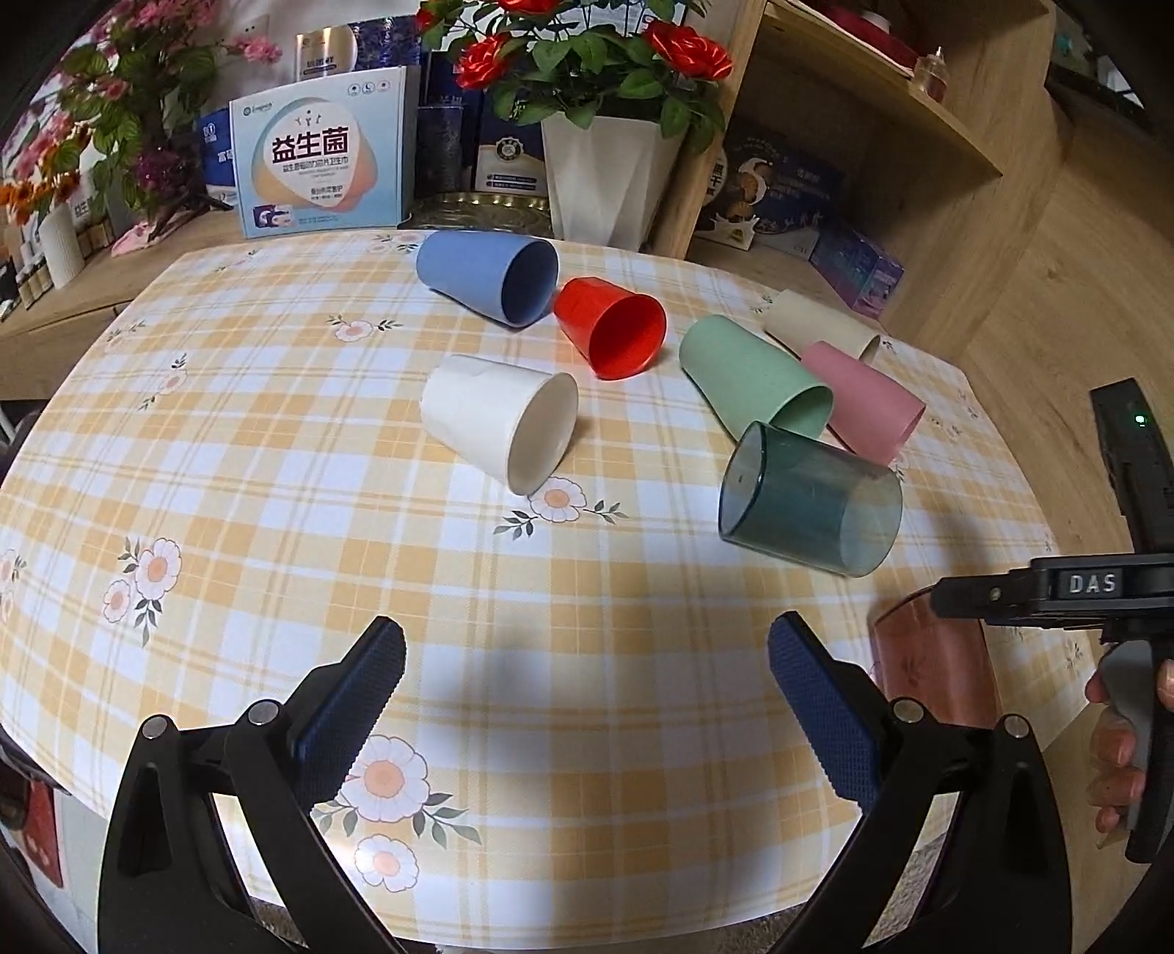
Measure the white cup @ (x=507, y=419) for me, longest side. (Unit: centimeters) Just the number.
8.3
